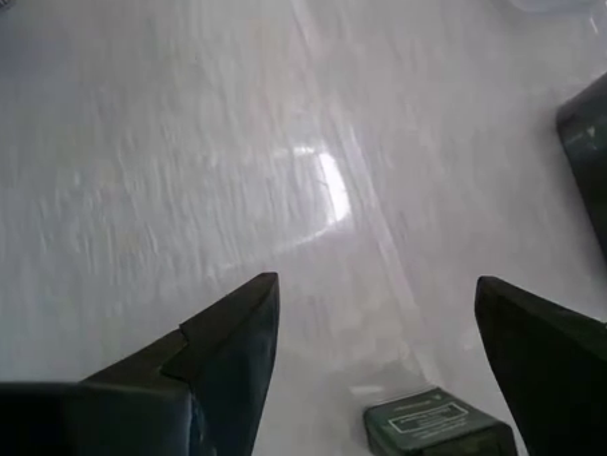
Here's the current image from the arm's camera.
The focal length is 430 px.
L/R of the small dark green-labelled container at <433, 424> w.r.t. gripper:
right
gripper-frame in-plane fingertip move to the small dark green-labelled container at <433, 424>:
1.6 inches to the right, 5.3 inches down
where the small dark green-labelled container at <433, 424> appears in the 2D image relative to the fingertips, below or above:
below
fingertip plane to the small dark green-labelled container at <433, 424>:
3.4 inches
